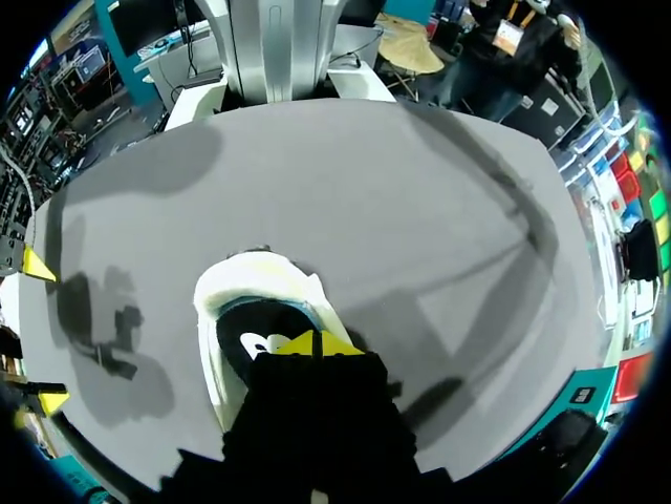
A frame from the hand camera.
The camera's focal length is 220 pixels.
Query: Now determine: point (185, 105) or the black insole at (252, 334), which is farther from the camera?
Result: point (185, 105)
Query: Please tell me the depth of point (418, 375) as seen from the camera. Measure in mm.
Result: ~185 millimetres
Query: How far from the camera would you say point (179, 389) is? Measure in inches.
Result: ~6.1 inches
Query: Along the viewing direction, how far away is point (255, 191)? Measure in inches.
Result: ~9.0 inches
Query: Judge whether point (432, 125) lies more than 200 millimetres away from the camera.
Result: yep
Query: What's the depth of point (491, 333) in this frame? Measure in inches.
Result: ~8.0 inches
